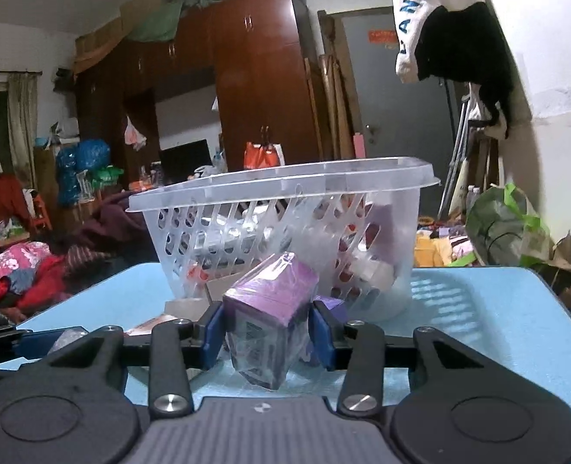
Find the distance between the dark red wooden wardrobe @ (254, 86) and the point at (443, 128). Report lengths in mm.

1563 millimetres

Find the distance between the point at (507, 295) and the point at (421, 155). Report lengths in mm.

2434 millimetres

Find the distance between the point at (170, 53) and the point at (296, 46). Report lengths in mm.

1218 millimetres

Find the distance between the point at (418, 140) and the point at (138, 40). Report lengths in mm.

2787 millimetres

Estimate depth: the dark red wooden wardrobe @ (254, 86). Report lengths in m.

2.374 metres

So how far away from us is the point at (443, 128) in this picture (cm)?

231.4 centimetres

